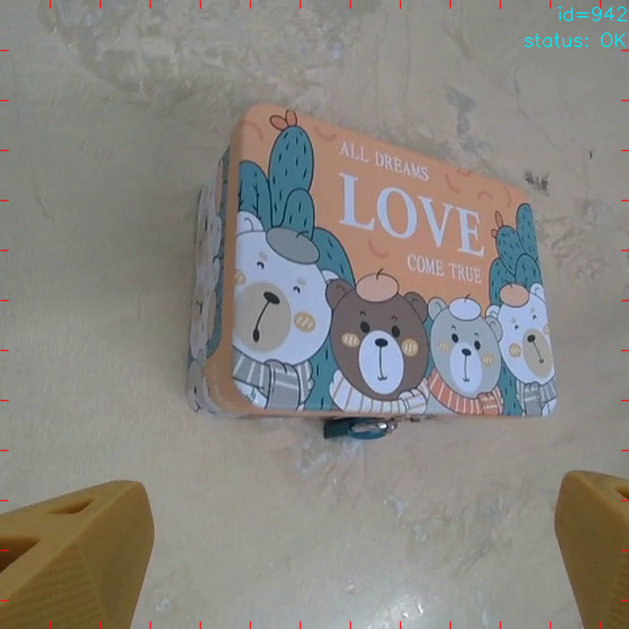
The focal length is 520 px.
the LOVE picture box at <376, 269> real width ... 18 cm
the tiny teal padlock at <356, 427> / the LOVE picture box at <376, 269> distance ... 8 cm
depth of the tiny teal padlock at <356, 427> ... 25 cm
